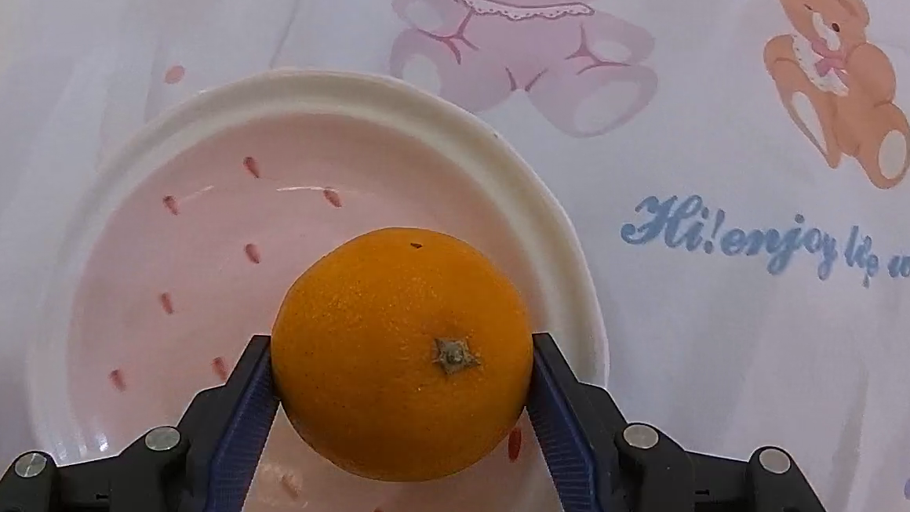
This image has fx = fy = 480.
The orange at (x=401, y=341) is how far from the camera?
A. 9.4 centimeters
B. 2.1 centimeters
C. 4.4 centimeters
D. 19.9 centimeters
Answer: A
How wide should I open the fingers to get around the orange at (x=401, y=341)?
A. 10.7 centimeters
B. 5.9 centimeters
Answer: B
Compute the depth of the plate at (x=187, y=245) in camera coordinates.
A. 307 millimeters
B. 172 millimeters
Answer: B
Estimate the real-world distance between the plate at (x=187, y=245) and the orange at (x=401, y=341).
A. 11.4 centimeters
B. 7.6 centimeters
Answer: A
